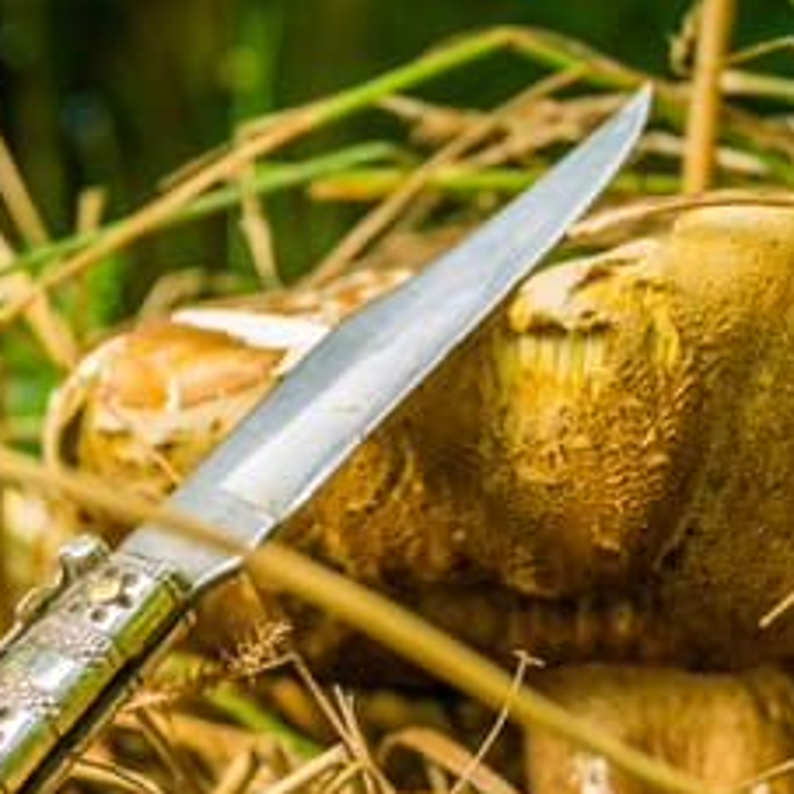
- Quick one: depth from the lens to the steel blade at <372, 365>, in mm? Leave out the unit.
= 268
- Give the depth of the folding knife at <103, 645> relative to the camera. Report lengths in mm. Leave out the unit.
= 242
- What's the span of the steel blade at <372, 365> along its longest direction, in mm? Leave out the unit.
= 103
